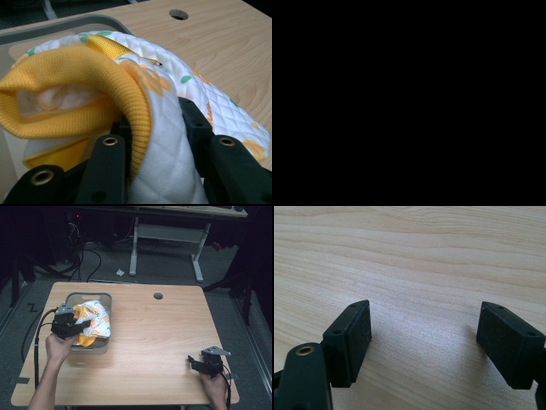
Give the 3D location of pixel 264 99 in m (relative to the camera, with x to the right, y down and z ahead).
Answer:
(0.226, -0.005, 0.317)

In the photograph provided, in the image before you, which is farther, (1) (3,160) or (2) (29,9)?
(2) (29,9)

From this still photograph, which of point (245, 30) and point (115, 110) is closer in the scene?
point (115, 110)

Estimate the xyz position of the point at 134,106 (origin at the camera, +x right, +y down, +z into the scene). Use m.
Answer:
(-0.001, 0.002, 0.079)

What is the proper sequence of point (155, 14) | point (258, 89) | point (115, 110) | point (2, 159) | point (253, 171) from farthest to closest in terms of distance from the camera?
point (155, 14), point (258, 89), point (2, 159), point (115, 110), point (253, 171)

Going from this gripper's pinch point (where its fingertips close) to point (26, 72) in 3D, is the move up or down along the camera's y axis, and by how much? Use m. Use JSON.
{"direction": "up", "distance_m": 0.022}

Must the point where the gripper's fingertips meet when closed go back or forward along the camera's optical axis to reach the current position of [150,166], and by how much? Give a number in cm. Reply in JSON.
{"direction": "back", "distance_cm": 4.6}

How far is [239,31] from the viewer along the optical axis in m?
0.439

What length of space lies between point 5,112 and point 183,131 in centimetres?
8.9

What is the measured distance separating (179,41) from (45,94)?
0.341m

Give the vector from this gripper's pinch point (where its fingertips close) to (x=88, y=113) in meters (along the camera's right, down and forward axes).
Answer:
(-0.039, -0.001, -0.008)

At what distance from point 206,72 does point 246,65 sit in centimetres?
9.6

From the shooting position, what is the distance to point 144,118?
7.6 cm

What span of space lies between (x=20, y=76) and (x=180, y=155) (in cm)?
8.4

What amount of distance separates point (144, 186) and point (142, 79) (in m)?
0.045

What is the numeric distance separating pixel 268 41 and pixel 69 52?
499 millimetres

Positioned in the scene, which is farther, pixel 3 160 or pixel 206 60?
pixel 206 60

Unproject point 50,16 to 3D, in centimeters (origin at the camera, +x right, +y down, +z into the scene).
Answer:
(-65.4, -65.4, 141.6)

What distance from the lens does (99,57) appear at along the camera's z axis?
9.1 cm

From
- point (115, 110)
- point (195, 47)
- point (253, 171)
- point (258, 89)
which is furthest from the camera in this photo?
point (195, 47)

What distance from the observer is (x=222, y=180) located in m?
0.060

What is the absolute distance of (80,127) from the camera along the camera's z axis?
0.348 ft

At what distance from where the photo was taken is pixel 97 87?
0.322 ft

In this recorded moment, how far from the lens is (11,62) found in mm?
225

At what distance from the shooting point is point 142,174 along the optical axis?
0.067 meters

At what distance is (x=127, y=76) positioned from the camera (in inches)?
3.38

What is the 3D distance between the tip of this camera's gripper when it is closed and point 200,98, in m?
0.042
